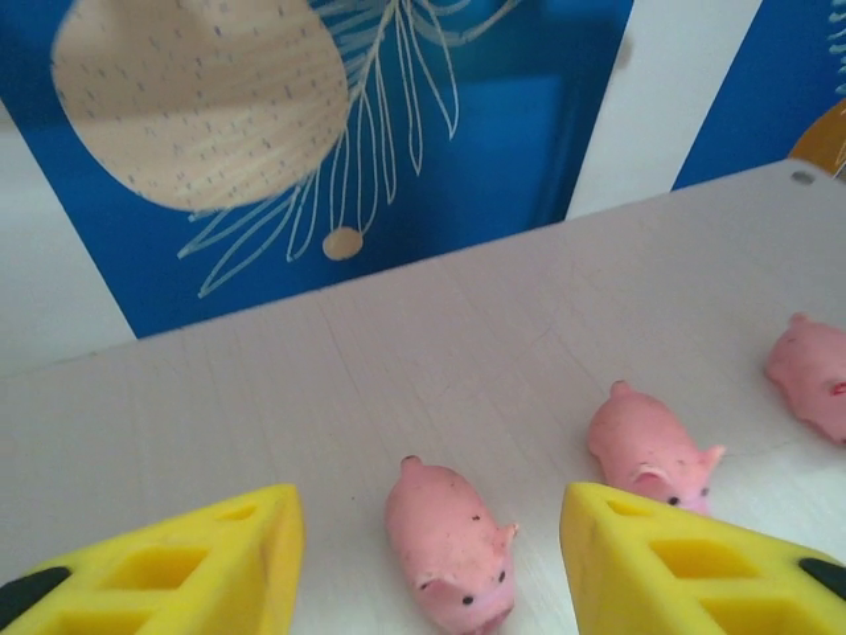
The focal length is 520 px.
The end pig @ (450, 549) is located 5.2 cm from the end effector's fingertips.
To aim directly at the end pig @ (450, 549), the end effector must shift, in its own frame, down.
